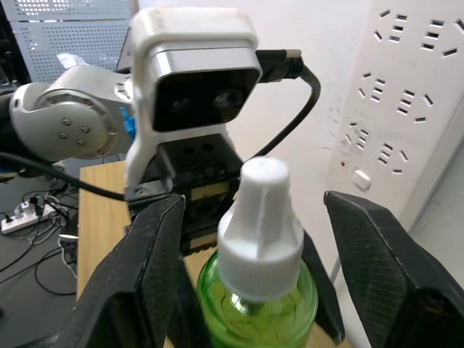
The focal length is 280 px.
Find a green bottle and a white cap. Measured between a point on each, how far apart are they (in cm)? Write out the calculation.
Green bottle: at (257, 291), depth ≈ 8.9 cm
White cap: at (259, 233), depth ≈ 8.2 cm
Offset in the image plane ≈ 2.0 cm
Depth offset = 8.9 − 8.2 = 0.7 cm
Total distance = √(offset in the image plane² + depth offset²) = √(2.0² + 0.7²) = 2.1 cm
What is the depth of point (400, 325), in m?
0.063
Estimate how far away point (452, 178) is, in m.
0.199
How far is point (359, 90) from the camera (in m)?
0.215
